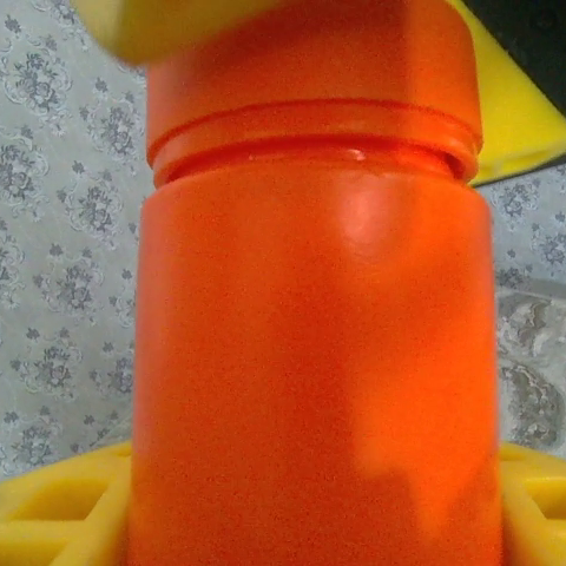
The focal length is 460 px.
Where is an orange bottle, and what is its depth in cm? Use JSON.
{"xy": [317, 354], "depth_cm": 4.9}
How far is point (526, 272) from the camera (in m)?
0.668
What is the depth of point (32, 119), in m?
0.429
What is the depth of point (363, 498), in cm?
4.9
